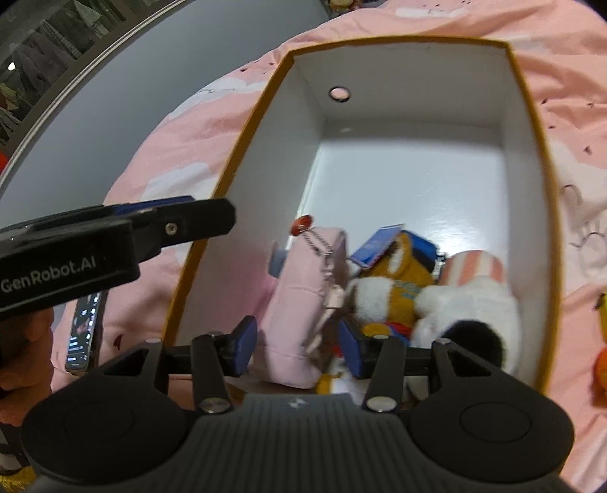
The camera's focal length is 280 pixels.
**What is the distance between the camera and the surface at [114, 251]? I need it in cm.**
7.3 centimetres.

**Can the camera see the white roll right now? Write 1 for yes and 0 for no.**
0

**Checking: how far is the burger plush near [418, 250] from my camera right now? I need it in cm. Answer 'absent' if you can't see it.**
absent

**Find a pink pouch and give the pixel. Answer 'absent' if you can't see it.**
[303, 296]

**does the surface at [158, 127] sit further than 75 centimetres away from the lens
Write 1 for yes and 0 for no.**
0

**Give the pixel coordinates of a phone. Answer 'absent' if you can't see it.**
[83, 329]

